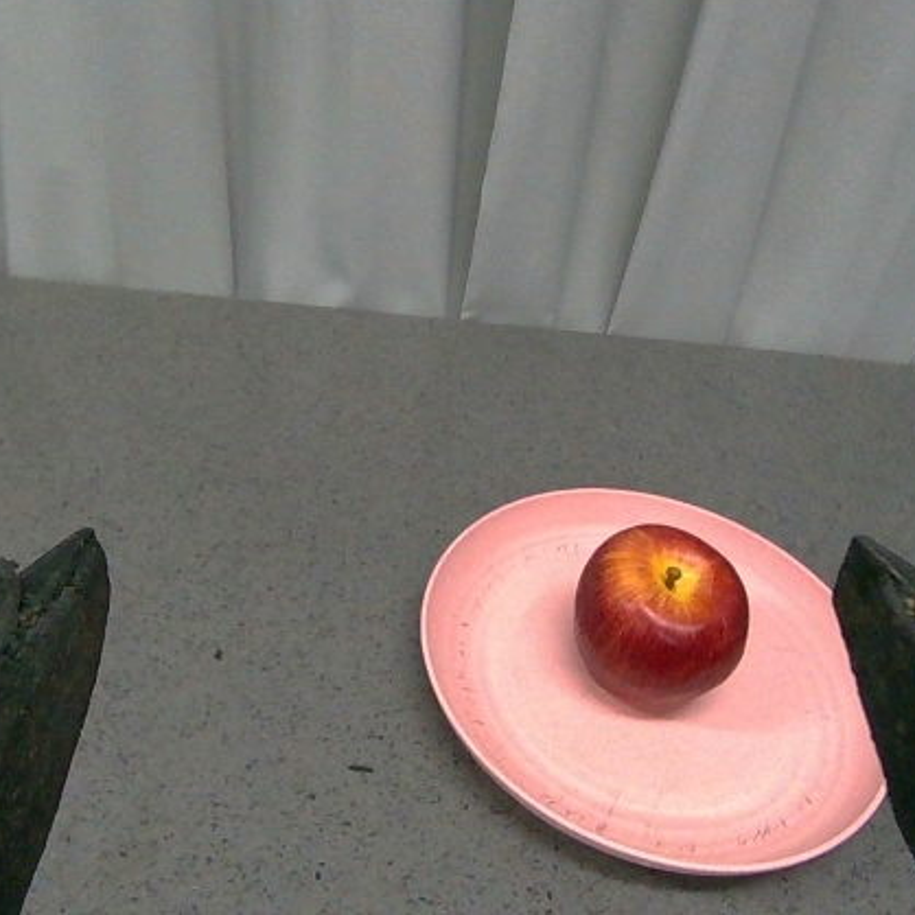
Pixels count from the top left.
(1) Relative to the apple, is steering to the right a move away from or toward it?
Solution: toward
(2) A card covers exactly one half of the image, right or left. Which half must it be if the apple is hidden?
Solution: right
